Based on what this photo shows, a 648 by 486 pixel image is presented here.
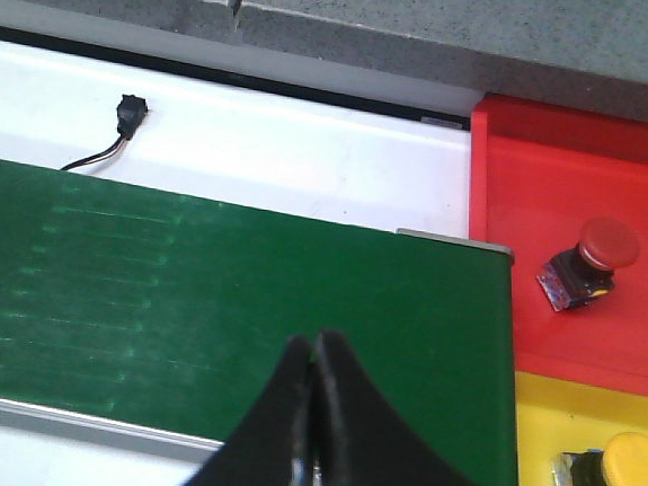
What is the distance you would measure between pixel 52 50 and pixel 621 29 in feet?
1.667

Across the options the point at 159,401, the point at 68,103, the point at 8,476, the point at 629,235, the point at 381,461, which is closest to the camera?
the point at 381,461

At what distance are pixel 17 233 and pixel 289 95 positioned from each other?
0.278 meters

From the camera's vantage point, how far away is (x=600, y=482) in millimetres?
317

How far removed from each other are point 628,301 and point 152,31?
0.453 metres

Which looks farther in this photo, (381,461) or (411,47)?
(411,47)

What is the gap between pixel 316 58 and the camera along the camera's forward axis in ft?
1.527

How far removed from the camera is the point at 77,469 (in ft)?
1.115

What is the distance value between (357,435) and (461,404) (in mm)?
257

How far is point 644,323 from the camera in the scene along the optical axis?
43.1 cm

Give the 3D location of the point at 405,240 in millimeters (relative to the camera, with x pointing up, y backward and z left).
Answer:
(2, -364, -53)

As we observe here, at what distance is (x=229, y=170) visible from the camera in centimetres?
46.5

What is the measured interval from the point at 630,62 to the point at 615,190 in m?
0.111

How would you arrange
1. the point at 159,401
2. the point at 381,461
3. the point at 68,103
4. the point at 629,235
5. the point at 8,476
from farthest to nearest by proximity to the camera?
the point at 68,103 > the point at 629,235 > the point at 8,476 > the point at 159,401 > the point at 381,461

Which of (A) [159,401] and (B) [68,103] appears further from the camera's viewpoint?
(B) [68,103]

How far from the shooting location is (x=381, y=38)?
17.37 inches

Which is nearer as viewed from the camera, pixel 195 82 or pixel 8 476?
pixel 8 476

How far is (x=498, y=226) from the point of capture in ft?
1.524

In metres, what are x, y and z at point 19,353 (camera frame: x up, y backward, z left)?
(-0.060, -0.301, 0.165)

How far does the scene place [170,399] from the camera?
0.977ft

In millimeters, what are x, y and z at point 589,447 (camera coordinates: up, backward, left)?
(-135, -379, -176)

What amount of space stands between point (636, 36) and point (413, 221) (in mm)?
241

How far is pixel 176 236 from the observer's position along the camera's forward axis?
0.348 meters
